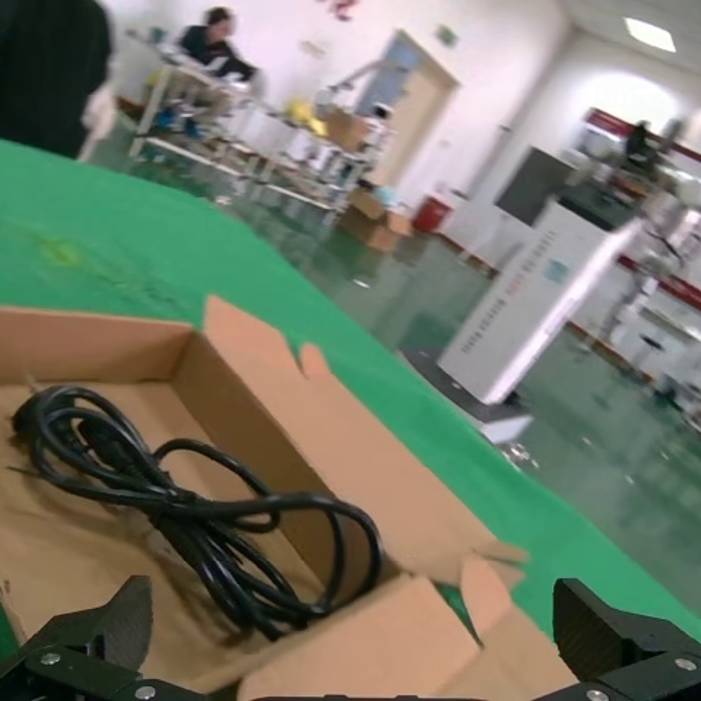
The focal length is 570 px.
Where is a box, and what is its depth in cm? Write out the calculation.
Pixel: (380, 227)
Opposite edges: (350, 206), (401, 240)
Apparent size = √((401 - 350)² + (240 - 206)²) = 61 px
Physical size ≈ 59.4 cm
Depth = focal length · physical size / apparent size = 570 · 59.4 / 61 = 555.0 cm
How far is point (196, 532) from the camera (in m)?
0.299
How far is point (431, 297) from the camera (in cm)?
484.1
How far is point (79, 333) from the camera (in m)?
0.375
